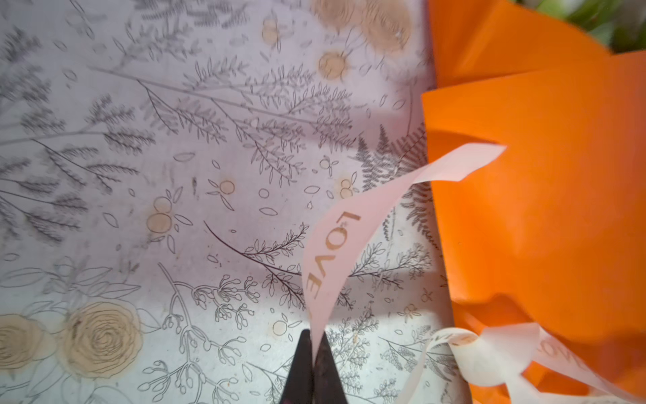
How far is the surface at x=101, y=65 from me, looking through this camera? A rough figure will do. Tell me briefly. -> Estimated at 127 millimetres.
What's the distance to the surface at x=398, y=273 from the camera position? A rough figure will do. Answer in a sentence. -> That's 165 millimetres.
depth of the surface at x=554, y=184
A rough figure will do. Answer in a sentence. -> It's roughly 141 millimetres from the lens.
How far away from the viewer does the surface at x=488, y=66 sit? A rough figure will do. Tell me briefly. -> Depth: 139 millimetres.
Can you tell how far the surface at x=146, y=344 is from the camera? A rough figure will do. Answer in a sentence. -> That's 128 millimetres.
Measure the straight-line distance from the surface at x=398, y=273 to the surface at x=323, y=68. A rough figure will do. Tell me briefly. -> Best guess: 146 millimetres.
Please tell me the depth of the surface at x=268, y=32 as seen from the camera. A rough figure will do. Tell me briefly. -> About 148 millimetres.
